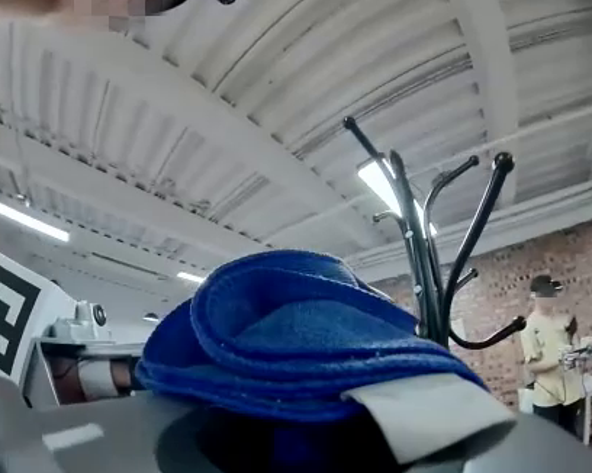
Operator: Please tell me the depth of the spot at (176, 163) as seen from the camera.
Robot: 192.3 centimetres
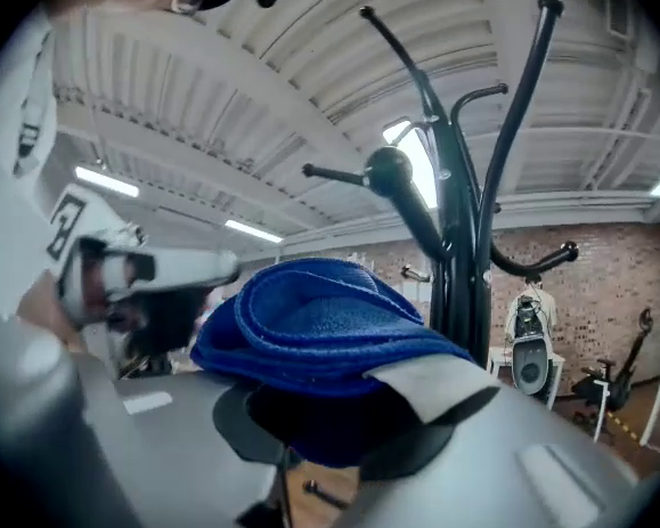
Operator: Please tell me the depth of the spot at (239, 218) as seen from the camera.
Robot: 382.2 centimetres
